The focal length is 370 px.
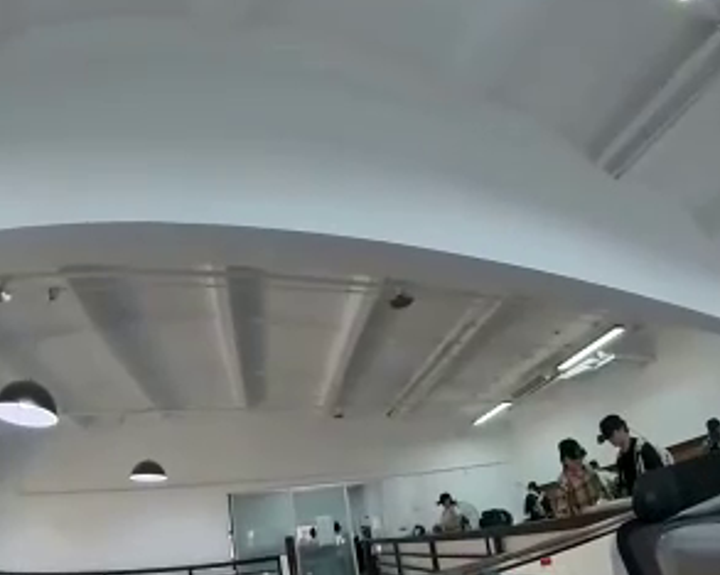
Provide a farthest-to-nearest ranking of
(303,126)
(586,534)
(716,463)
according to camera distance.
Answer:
(303,126) > (586,534) > (716,463)

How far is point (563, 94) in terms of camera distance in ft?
7.55

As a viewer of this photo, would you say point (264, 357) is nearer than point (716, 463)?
No

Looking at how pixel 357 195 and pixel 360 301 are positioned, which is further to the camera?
pixel 360 301

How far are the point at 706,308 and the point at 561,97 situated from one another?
1852 mm

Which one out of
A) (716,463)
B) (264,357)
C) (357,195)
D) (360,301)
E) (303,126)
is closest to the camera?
(716,463)

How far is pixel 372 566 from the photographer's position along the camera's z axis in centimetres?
445.1

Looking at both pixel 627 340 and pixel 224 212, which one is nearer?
pixel 224 212

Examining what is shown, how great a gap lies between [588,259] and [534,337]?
117.64 inches

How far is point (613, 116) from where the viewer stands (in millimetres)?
2355

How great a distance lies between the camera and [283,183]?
58.19 inches

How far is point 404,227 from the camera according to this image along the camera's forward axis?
4.880 feet

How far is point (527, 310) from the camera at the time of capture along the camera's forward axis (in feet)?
13.14

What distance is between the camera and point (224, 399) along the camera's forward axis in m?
5.33

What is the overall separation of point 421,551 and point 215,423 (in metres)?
3.56

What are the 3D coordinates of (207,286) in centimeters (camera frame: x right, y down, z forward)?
(-141.2, -4.7, 355.7)

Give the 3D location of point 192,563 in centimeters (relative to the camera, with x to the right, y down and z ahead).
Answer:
(-262.3, 365.0, 430.7)

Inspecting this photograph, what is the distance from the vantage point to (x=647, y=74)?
2047 mm

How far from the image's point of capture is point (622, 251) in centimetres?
195.2

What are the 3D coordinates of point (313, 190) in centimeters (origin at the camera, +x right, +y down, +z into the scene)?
(-18.1, -37.0, 149.3)

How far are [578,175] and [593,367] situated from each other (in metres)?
3.11

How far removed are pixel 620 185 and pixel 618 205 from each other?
349 millimetres

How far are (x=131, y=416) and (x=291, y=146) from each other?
5.19 metres
